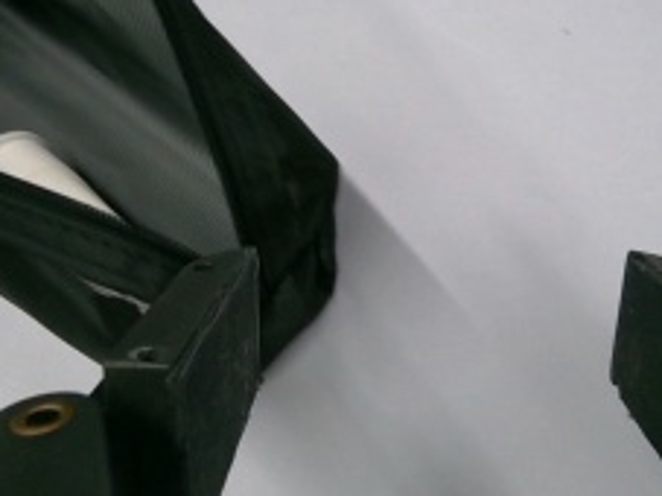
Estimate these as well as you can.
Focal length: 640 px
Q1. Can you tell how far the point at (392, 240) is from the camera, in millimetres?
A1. About 199 millimetres

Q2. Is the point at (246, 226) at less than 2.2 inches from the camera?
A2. Nope

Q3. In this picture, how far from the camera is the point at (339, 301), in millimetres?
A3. About 192 millimetres

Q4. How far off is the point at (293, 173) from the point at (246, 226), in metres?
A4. About 0.016 metres

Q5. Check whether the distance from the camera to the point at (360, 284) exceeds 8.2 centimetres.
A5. Yep

